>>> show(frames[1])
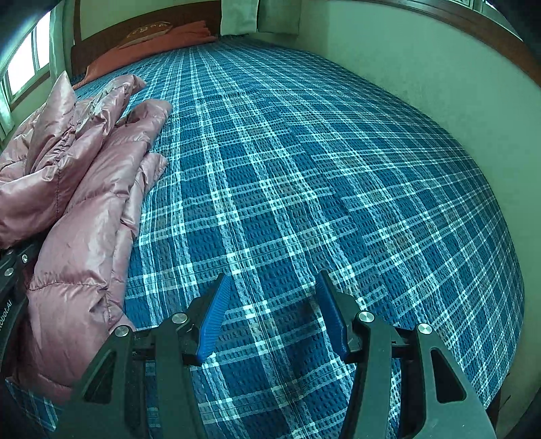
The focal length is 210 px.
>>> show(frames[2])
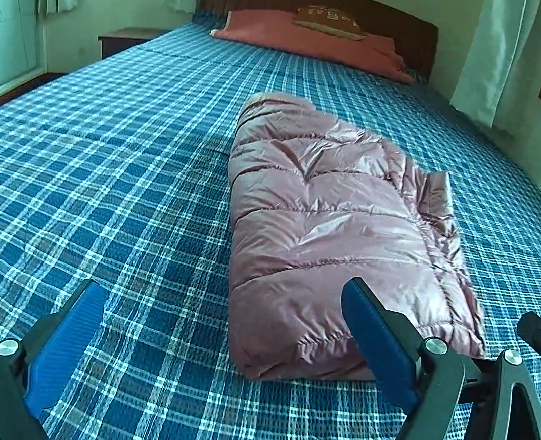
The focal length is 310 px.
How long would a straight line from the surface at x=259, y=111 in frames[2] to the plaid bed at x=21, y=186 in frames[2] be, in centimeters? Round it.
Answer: 32 cm
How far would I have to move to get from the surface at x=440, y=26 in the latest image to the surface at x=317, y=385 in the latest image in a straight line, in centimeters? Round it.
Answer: 212 cm
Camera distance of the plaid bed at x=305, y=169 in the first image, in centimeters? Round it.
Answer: 17 cm
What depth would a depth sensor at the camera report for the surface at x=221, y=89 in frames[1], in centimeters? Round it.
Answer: 27 cm
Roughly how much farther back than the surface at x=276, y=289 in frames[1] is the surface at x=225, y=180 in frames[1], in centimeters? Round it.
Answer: 4 cm
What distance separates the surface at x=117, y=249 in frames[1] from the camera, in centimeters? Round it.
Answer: 10 cm
